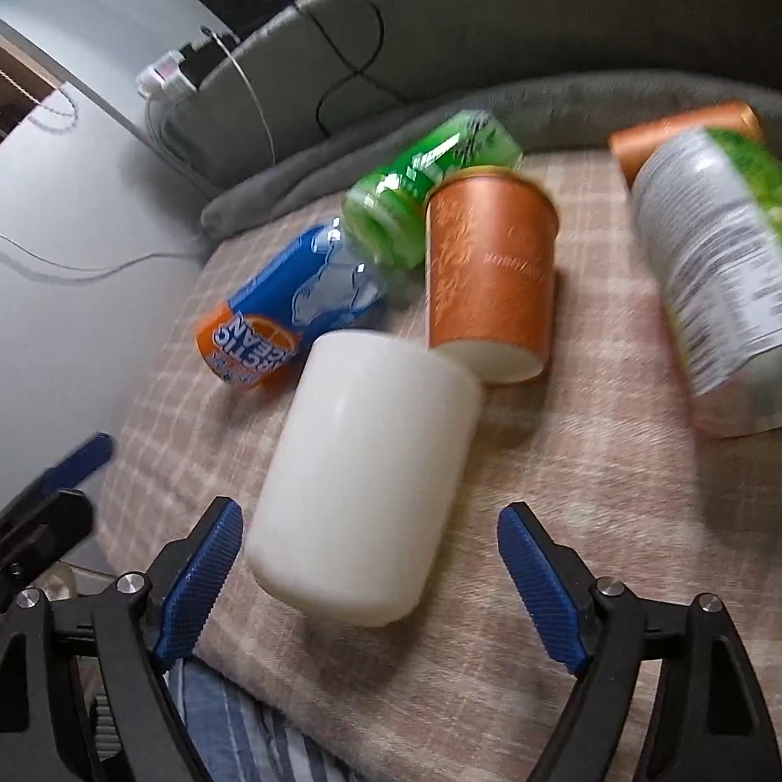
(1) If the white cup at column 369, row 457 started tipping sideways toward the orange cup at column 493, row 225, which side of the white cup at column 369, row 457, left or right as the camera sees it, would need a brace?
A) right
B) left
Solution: A
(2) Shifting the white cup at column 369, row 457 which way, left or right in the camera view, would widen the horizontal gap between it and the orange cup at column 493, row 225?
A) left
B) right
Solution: A
